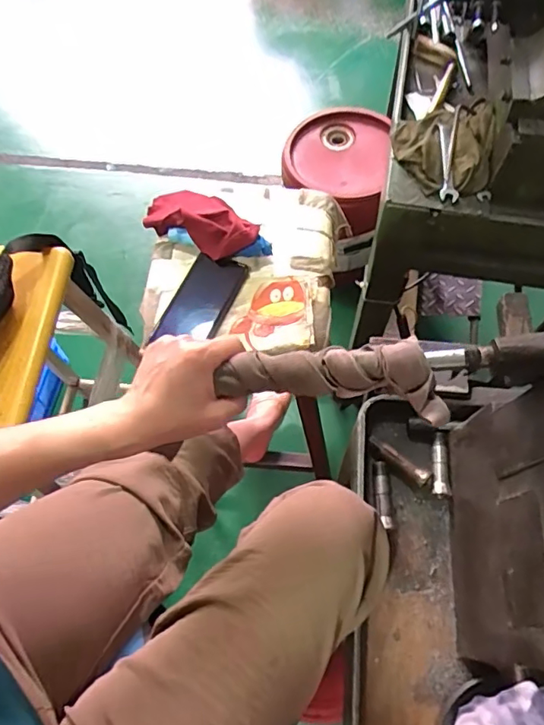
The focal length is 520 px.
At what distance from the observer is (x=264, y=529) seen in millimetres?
458

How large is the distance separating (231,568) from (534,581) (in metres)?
0.24

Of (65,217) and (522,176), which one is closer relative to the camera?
(522,176)

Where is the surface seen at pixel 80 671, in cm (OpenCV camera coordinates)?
(-16.2, 26.2, 44.3)

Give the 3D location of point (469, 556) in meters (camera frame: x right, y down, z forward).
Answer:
(0.192, 0.189, 0.509)

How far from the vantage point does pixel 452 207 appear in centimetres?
71.6

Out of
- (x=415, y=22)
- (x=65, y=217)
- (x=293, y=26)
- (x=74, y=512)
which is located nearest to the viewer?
(x=74, y=512)

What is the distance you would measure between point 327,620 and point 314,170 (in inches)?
44.82

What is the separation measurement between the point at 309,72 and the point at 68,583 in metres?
2.02

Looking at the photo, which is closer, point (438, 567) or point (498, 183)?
point (438, 567)

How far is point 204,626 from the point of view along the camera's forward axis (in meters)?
0.41

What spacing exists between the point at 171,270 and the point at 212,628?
0.48 meters

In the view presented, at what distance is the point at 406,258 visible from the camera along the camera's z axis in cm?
82.7

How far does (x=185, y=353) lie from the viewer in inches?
15.54

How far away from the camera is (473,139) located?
734 millimetres

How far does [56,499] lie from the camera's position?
21.13 inches

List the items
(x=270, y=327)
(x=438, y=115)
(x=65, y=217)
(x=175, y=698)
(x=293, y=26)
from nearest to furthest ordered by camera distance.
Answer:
(x=175, y=698)
(x=270, y=327)
(x=438, y=115)
(x=65, y=217)
(x=293, y=26)

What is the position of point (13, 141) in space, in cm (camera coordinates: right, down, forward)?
(-88.3, -75.3, 178.4)

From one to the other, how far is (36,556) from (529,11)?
88.4 cm

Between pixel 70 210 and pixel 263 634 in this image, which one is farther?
pixel 70 210

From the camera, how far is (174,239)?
756mm

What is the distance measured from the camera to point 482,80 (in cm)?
89.3

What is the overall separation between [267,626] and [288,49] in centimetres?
217.9
